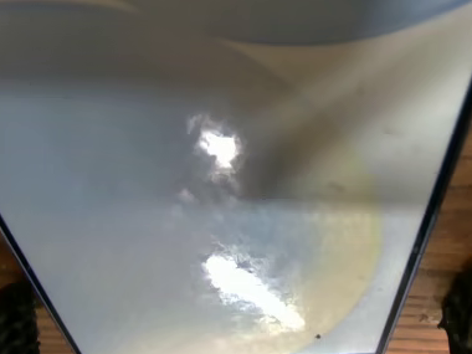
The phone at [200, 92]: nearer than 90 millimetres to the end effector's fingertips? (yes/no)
yes
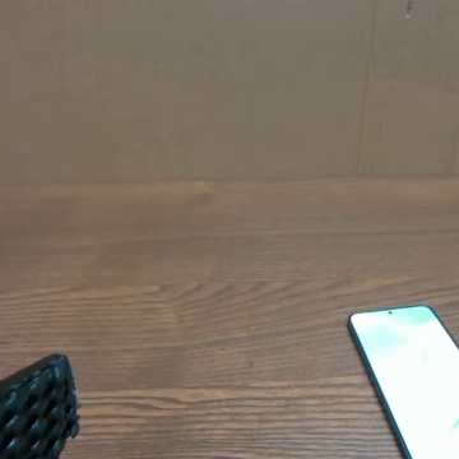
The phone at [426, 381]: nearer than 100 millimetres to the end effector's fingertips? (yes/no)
no
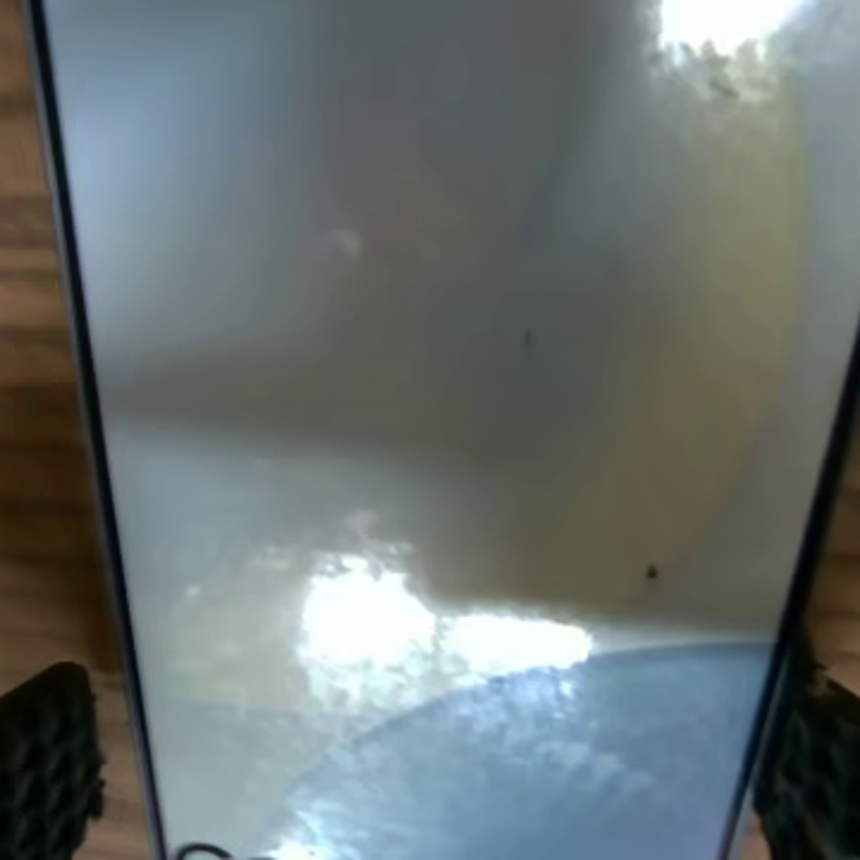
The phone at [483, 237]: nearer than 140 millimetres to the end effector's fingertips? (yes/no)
yes
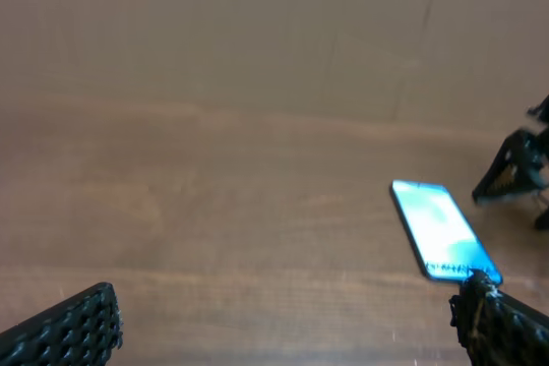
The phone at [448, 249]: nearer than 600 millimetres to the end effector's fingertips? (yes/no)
yes
